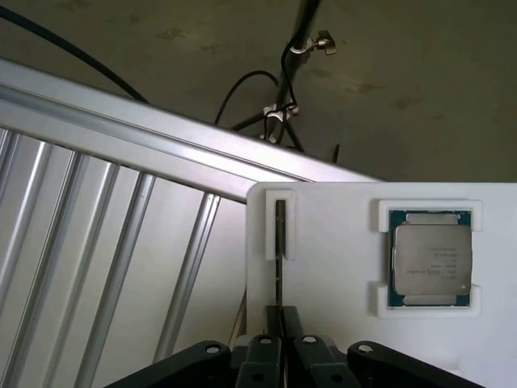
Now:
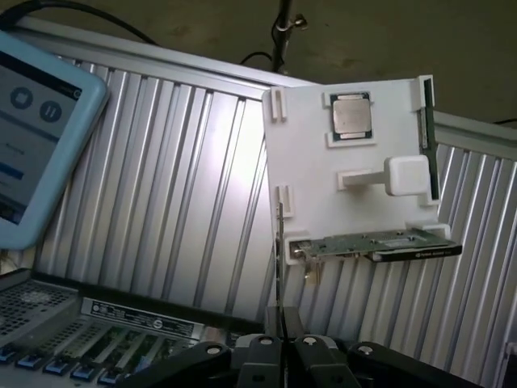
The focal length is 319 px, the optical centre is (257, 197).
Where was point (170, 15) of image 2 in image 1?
[161, 15]
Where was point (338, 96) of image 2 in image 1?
[407, 215]
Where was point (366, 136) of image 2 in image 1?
[458, 302]
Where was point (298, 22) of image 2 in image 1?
[322, 42]
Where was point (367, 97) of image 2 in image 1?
[466, 221]
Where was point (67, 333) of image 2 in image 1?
out of view
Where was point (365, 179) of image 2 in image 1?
out of view
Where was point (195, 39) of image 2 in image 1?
[189, 45]
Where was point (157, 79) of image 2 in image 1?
[40, 141]
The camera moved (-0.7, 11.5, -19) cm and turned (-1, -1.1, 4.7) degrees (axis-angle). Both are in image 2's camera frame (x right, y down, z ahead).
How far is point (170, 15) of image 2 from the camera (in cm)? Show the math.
In image 1: (161, 15)
Lens distortion: small
Without the rotation = (161, 15) rotated by (1, 1.1, -4.7) degrees = (152, 17)
Disparity in x = 152 - 170 = -18 px
Pixels from centre = 152 - 257 = -105 px
Depth = (focal length * move right - pixels from centre * move ahead) / disparity = (319 * (-0.7) - (-105) * (-19)) / (-18) = (-223.3 - 1995) / (-18) = -2218.3 / (-18) = 123.2 cm
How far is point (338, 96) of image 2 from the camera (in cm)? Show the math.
In image 1: (407, 215)
Lens distortion: small
Without the rotation = (407, 215) rotated by (1, 1.1, -4.7) degrees = (415, 197)
Disparity in y = 197 - 96 = 101 px
Pixels from centre = 197 - 197 = 0 px
Depth = (focal length * move down - pixels from centre * move ahead) / disparity = (319 * 11.5 - 0 * (-19)) / 101 = (3668.5 - 0) / 101 = 3668.5 / 101 = 36.3 cm
